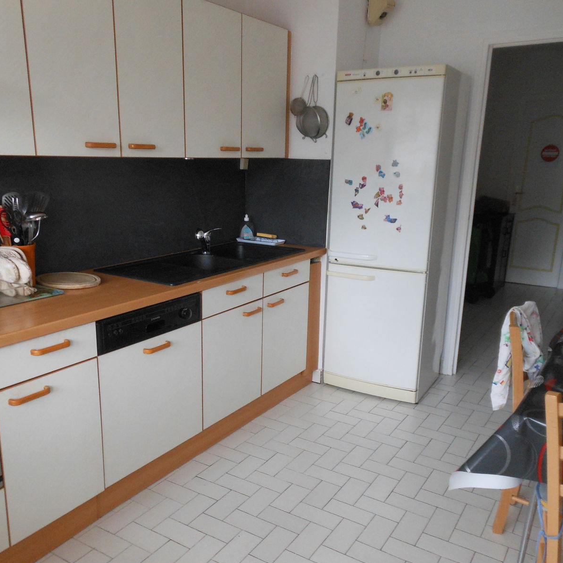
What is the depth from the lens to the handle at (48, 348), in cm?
186.7
